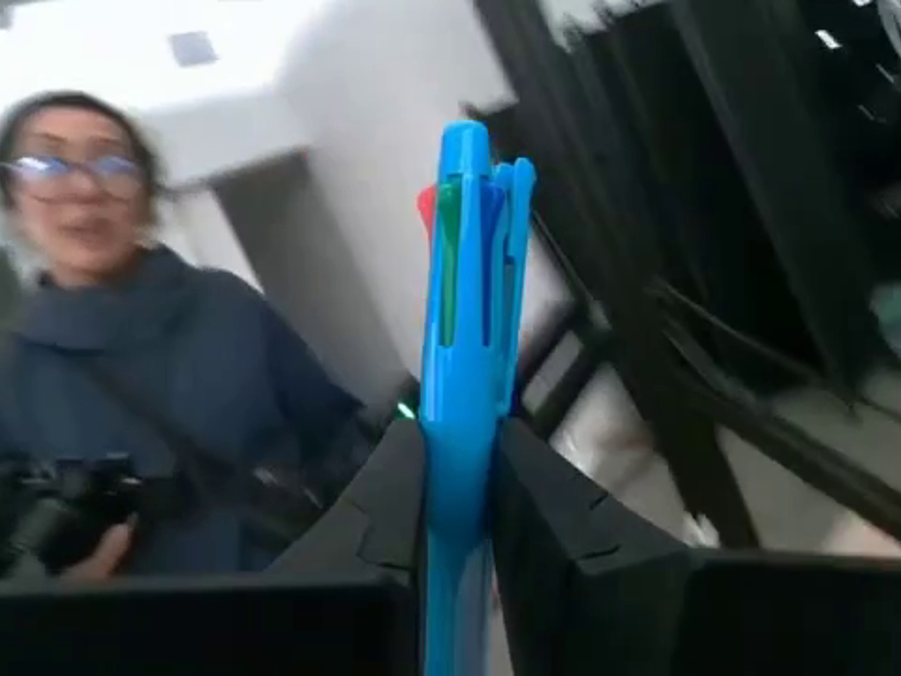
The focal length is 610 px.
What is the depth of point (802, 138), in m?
2.342
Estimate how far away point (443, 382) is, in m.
0.093
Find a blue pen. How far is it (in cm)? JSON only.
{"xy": [481, 213], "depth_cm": 9.5}
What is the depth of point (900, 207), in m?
2.443
